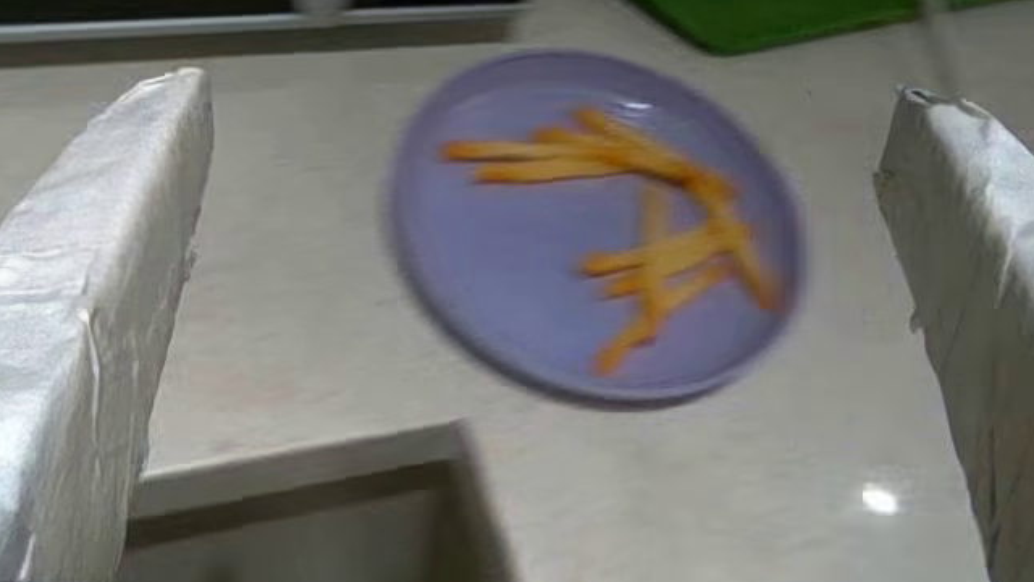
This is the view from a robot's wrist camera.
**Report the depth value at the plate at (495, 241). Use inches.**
Approximately 18.1 in.

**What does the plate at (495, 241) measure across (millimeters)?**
Approximately 193 mm.

